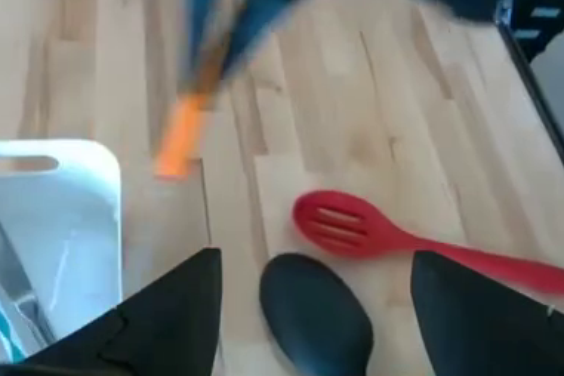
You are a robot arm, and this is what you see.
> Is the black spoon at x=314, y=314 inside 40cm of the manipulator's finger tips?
yep
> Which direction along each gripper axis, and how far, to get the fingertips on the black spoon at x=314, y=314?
right 1.7cm / down 14.8cm / forward 19.3cm
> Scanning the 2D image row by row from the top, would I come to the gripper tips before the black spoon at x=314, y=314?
yep
